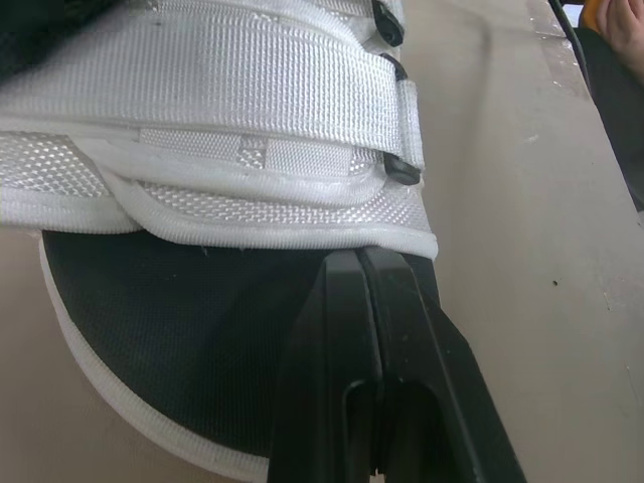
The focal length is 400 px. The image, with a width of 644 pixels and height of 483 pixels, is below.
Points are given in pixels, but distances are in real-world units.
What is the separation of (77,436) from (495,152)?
0.646ft

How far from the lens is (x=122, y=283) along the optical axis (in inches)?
3.45

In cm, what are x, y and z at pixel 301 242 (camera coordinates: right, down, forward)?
(-0.5, 0.0, 9.1)

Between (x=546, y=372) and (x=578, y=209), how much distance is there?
0.288 feet

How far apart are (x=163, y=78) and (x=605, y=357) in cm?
15.9

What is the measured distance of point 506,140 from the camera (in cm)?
20.2

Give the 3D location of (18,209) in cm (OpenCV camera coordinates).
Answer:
(-6.2, -0.6, 8.0)

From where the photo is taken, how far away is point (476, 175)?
181 millimetres

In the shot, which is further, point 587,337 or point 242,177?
point 587,337

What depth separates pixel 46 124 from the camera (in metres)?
0.08

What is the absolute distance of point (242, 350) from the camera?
0.273ft

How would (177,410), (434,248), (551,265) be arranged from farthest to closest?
(551,265) → (434,248) → (177,410)

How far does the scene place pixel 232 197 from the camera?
8.7 cm

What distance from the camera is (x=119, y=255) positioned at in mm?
89

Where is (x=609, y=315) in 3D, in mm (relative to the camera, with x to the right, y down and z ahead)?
(107, 28, 146)

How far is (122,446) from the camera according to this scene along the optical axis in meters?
0.09

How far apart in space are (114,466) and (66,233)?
0.06 metres

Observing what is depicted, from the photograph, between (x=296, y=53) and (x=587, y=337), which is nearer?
(x=296, y=53)

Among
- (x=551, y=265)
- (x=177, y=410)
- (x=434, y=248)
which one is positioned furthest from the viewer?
(x=551, y=265)

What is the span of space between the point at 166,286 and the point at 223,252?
0.048 ft

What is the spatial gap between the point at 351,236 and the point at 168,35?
2.33 inches

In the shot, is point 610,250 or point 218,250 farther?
point 610,250

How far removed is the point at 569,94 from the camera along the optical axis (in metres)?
0.23
